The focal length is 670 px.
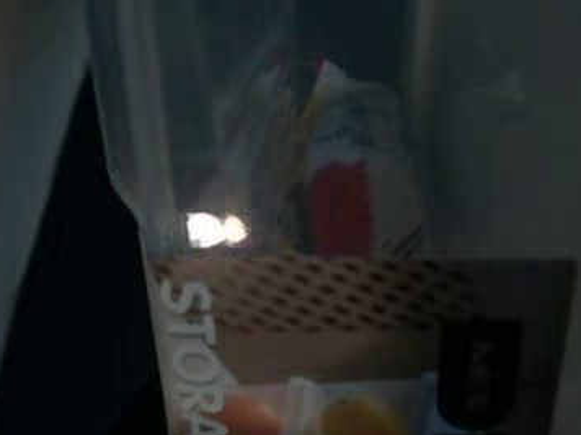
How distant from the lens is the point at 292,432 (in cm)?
5.9

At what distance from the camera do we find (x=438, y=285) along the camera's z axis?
55mm

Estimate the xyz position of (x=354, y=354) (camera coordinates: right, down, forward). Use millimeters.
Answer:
(6, 12, 57)

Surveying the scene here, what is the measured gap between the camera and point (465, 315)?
0.055 m

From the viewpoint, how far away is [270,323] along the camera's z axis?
57mm

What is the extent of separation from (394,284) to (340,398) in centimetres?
1.1

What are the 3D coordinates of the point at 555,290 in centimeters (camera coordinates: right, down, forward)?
(2.3, 0.6, 5.5)

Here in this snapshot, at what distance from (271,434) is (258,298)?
13 mm

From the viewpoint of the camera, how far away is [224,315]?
0.057 m

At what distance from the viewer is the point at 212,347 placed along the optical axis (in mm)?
58

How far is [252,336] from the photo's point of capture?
2.25 inches

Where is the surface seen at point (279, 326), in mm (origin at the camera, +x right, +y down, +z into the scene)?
(-1, 9, 57)

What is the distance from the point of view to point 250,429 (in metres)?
0.059

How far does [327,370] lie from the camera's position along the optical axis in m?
0.057
